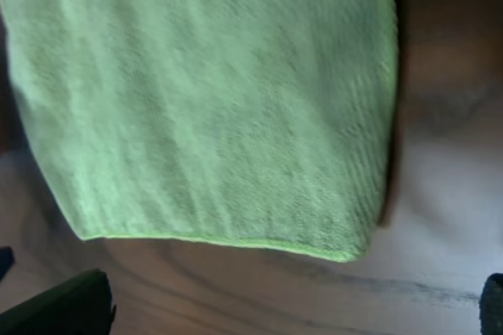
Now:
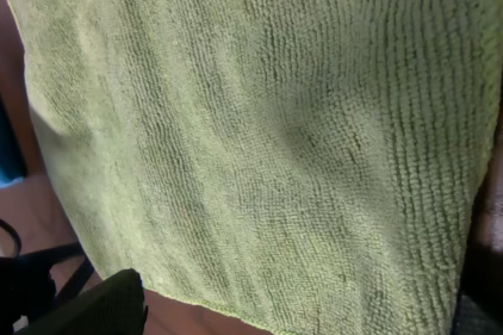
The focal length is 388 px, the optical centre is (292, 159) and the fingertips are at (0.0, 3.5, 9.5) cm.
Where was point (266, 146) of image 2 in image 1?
[226, 75]
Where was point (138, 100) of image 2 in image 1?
[119, 50]
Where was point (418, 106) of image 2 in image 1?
[335, 13]
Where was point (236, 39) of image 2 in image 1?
out of view
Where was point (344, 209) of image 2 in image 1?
[288, 113]
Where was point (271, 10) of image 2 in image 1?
out of view
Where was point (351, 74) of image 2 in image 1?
[288, 5]
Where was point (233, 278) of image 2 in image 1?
[198, 203]
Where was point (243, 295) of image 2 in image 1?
[207, 216]
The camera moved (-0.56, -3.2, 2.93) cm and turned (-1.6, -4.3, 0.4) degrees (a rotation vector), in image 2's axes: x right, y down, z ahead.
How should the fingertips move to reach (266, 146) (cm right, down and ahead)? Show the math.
Same point in image 1: (226, 75)
Lens distortion: small
Without the rotation = (226, 75) rotated by (1.6, 4.3, -0.4) degrees = (255, 65)
Parallax in y = 65 - 146 = -81 px
Pixels from centre = 65 - 159 = -94 px
Depth = (focal length · move down - pixels from centre · move ahead) / parallax = (388 · (-3.2) - (-94) · 2.93) / (-81) = (-1241.6 - (-275.42)) / (-81) = -966.18 / (-81) = 11.9 cm
Right of the camera = (x - centre x) · depth / focal length = (266 - 292) · 11.9 / 388 = -0.8 cm
Down from the camera = (y - centre y) · depth / focal length = (146 - 159) · 11.9 / 388 = -0.4 cm
Offset = (right, down, depth) - fingertips = (-0.8, -0.4, 11.9) - (0.0, 3.5, 9.5) = (-0.8, -3.9, 2.4) cm
Between the fingers? no
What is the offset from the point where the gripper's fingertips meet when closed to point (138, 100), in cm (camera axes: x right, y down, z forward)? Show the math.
Same point in image 1: (119, 50)
Lens distortion: small
Without the rotation = (119, 50) rotated by (1.6, 4.3, -0.4) degrees = (151, 43)
Parallax in y = 43 - 100 = -57 px
Pixels from centre = 43 - 159 = -116 px
Depth = (focal length · move down - pixels from centre · move ahead) / parallax = (388 · (-3.2) - (-116) · 2.93) / (-57) = (-1241.6 - (-339.88)) / (-57) = -901.72 / (-57) = 15.8 cm
Right of the camera = (x - centre x) · depth / focal length = (138 - 292) · 15.8 / 388 = -6.3 cm
Down from the camera = (y - centre y) · depth / focal length = (100 - 159) · 15.8 / 388 = -2.4 cm
Offset = (right, down, depth) - fingertips = (-6.3, -2.4, 15.8) - (0.0, 3.5, 9.5) = (-6.3, -5.9, 6.3) cm
Between the fingers? no
